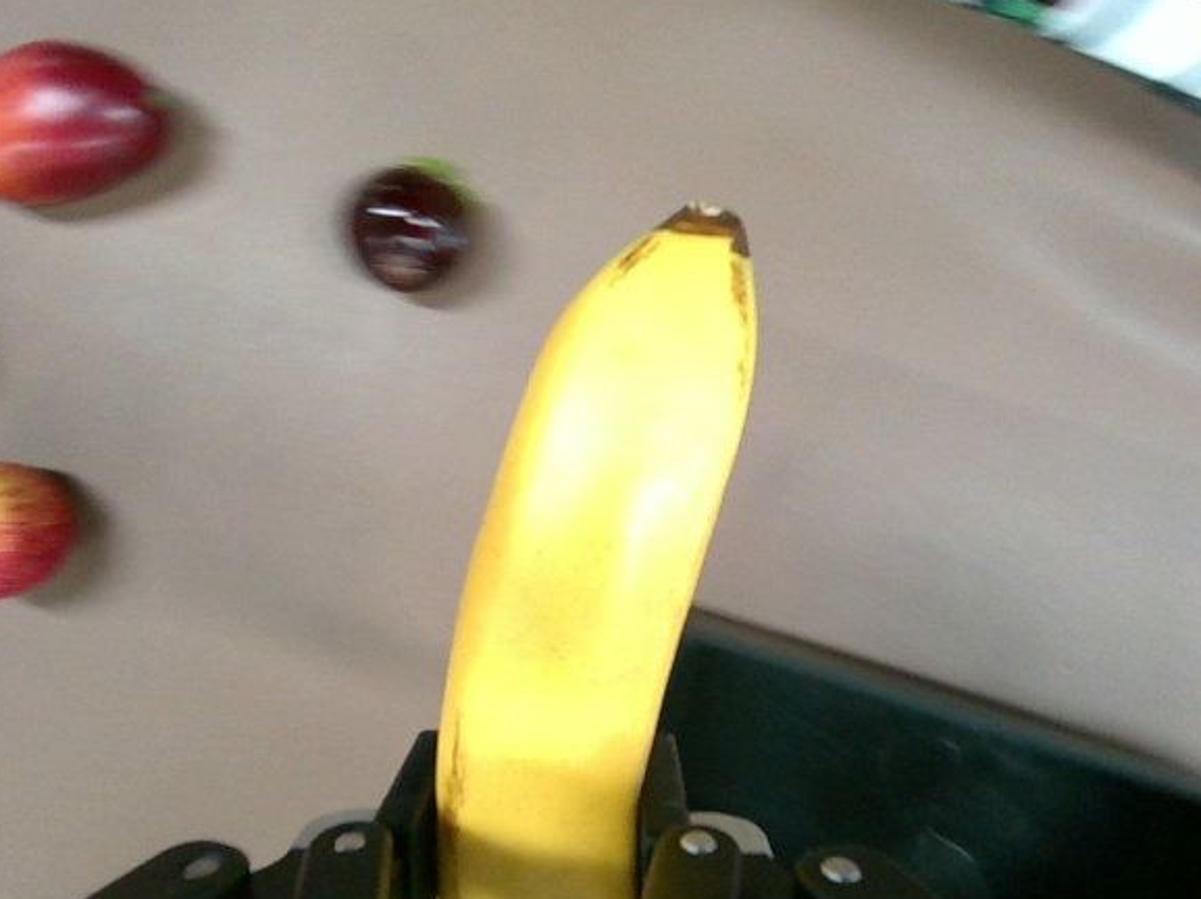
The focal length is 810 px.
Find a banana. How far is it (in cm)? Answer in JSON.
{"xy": [600, 554], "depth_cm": 12.2}
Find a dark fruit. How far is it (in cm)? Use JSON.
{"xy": [413, 227], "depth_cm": 37.3}
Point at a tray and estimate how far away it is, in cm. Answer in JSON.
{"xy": [960, 783], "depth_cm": 43.4}
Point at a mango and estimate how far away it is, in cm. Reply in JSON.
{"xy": [46, 121], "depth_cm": 37.2}
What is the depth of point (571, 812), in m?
0.128
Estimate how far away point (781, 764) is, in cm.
43.6
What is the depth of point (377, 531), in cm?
43.5
